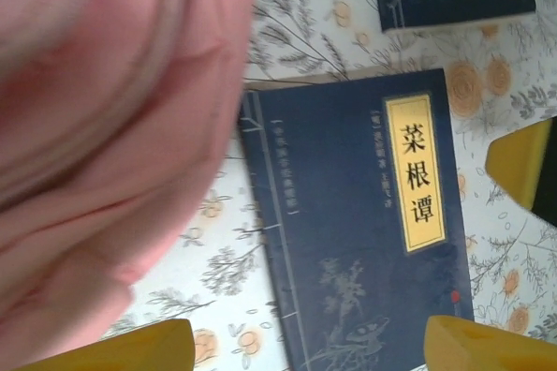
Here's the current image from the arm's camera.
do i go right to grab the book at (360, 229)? yes
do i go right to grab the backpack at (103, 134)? no
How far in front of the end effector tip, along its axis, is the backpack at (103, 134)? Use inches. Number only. 1.7
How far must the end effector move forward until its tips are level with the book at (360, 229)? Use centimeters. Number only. 11.3
